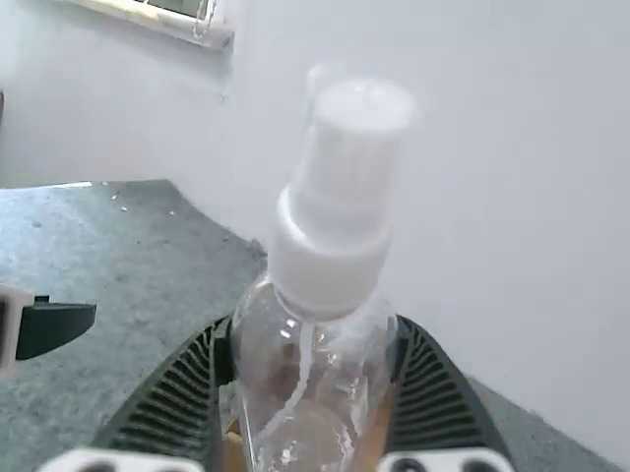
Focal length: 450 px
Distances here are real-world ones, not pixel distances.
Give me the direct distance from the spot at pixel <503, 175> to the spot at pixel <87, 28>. Around 74.9 centimetres.
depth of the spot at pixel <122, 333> The spot at pixel <122, 333> sits about 40.3 centimetres away.
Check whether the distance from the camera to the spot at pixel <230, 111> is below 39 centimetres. no
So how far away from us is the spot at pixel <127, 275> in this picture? I'd say 49.0 centimetres.
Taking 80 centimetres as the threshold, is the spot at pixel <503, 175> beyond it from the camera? no
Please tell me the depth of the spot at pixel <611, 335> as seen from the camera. I'd estimate 44.6 centimetres.
